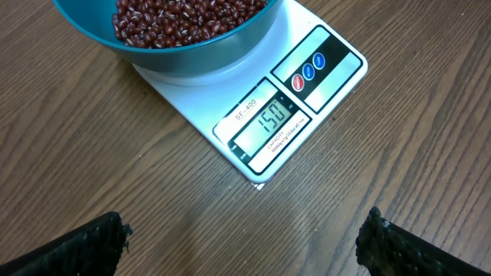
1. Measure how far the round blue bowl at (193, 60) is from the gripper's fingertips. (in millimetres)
Estimated at 108 millimetres.
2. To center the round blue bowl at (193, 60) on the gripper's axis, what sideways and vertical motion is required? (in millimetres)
You'd move 32 millimetres to the left and 48 millimetres up.
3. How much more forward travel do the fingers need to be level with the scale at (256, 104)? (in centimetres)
13.5 centimetres.
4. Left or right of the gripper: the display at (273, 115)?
Easy: right.
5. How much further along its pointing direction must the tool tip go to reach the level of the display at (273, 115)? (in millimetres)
Roughly 130 millimetres ahead of the tips.
